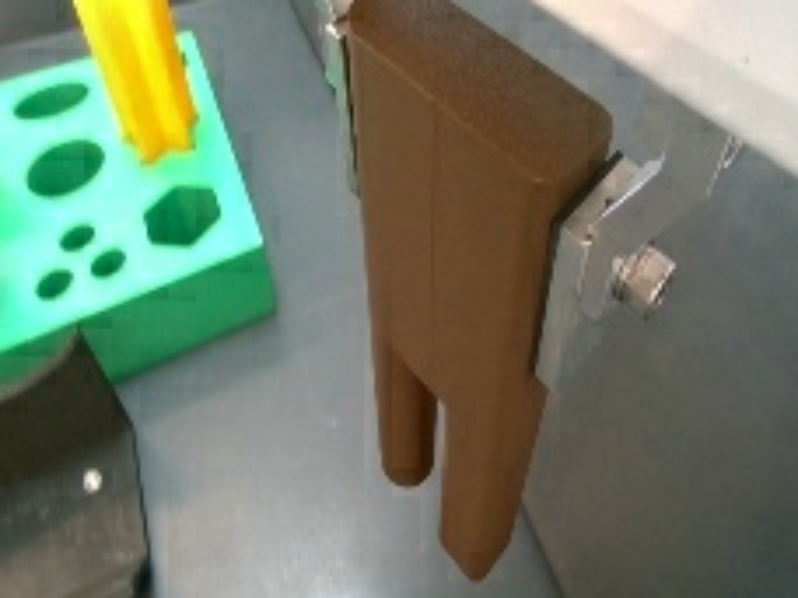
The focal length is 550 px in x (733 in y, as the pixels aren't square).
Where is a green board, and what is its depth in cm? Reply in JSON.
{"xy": [155, 260], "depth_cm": 34.9}
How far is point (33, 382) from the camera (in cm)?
29.0
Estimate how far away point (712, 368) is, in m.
0.261
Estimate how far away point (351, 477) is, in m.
0.336
